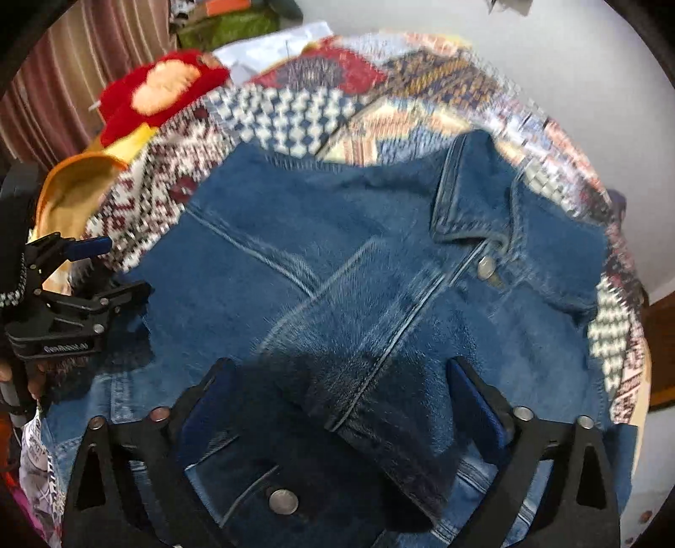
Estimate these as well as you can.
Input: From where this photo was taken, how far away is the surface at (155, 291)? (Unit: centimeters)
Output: 18.7 centimetres from the camera.
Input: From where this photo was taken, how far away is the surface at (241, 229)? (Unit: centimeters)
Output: 19.7 centimetres from the camera.
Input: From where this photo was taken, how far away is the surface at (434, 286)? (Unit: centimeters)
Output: 16.7 centimetres from the camera.
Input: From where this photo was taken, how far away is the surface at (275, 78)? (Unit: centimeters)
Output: 32.1 centimetres from the camera.
